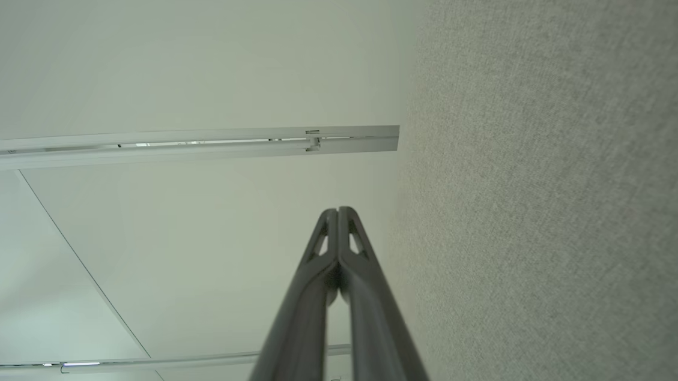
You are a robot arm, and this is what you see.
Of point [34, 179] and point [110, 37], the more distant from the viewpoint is point [34, 179].
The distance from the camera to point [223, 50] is 534 millimeters.
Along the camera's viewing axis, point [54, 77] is 519 millimeters out.
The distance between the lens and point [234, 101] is 589 millimeters.
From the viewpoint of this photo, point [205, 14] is 501 millimeters away.
